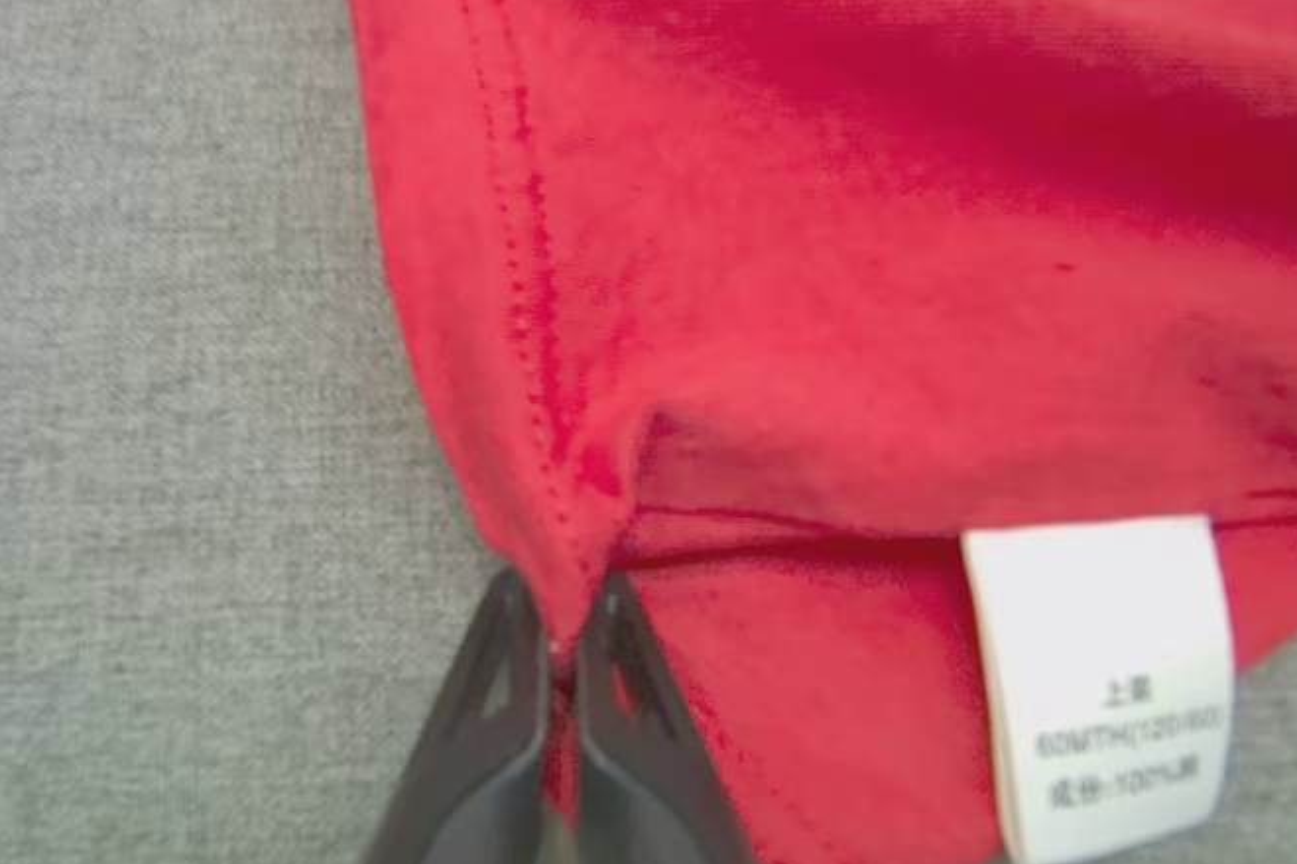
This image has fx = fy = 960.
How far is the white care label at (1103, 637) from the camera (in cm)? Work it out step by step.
Real span ≈ 3.2 cm
Edge pixels: (1088, 523), (1131, 845)
Span in pixels = √((1131 − 1088)² + (845 − 523)²) = 325 px
Depth = focal length × real span ÷ span in pixels = 960 × 3.2 ÷ 325 = 9.5 cm
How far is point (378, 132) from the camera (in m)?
0.111
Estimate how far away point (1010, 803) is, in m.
0.090
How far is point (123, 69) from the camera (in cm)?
13.3
